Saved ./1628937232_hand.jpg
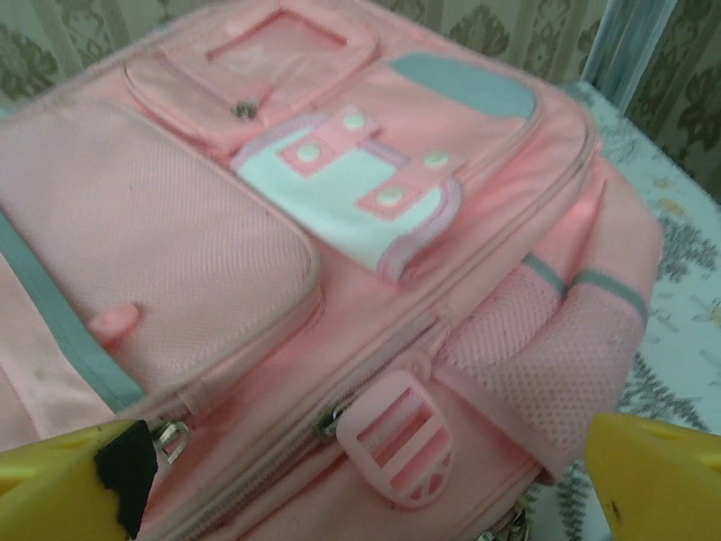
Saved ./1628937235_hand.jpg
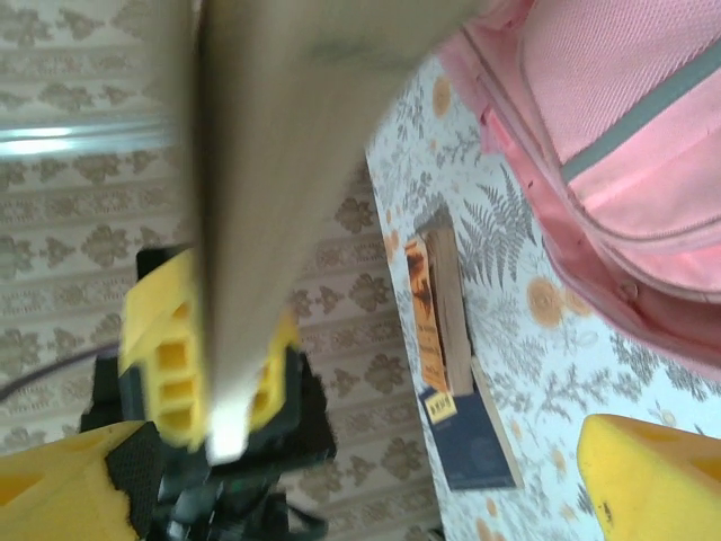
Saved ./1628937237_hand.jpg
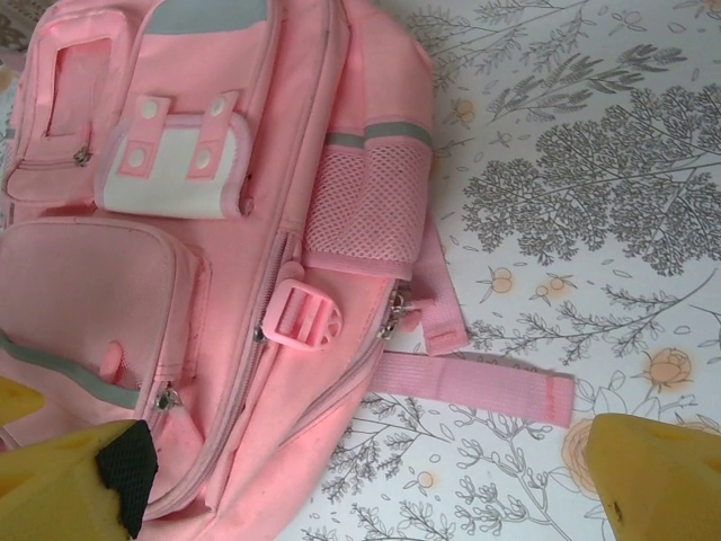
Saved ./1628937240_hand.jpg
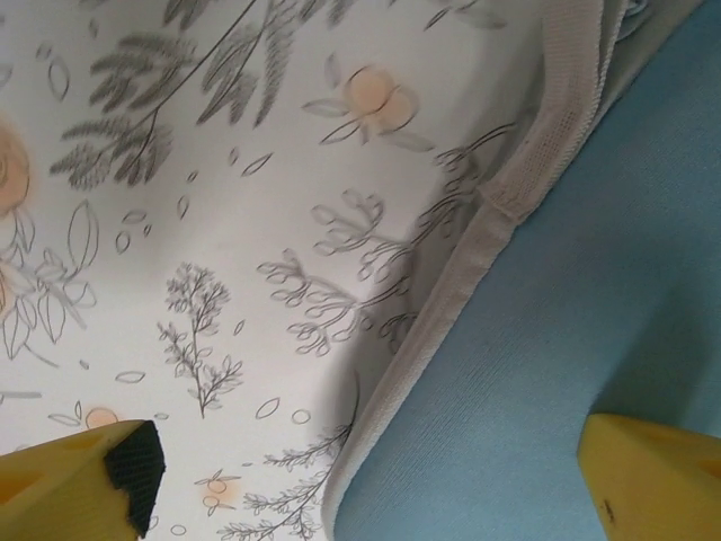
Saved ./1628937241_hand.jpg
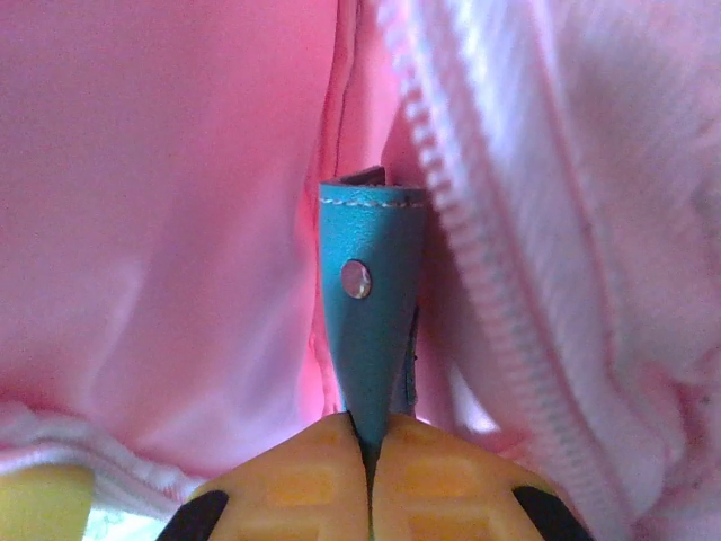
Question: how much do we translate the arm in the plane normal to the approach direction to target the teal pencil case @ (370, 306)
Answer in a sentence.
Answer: To line the gripper up with the teal pencil case @ (370, 306), it should move 0.0 centimeters right and 3.4 centimeters up.

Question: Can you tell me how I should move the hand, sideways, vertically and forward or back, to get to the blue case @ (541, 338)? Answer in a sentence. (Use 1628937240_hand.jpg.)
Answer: Relative to the gripper's fingertips, the blue case @ (541, 338) is positioned 3.7 centimeters right, 1.9 centimeters up and 0.8 centimeters forward.

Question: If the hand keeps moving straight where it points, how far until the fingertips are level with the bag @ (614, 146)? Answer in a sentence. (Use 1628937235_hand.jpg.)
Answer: The axial distance from the jaws to the bag @ (614, 146) is 12.5 centimeters.

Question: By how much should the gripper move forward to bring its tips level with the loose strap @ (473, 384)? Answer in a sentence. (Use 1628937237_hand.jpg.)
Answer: The remaining forward travel before the fingers are even with the loose strap @ (473, 384) is 13.2 centimeters.

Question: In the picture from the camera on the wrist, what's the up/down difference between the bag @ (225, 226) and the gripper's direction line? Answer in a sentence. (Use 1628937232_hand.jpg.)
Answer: Viewed through the wrist-mounted camera, the bag @ (225, 226) is displaced vertically from the gripper's boresight by 0.6 centimeters up.

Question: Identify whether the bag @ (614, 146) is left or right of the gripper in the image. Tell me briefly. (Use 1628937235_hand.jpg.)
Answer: The bag @ (614, 146) lies to the gripper's right.

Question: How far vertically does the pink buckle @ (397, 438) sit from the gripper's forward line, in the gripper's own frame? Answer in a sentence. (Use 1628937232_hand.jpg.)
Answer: According to the wrist camera, the pink buckle @ (397, 438) sits relative to the claw's center line at 3.6 centimeters down.

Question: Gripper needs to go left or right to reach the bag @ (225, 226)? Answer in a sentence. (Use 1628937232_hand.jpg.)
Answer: In the photo, the bag @ (225, 226) is found to the left of the gripper.

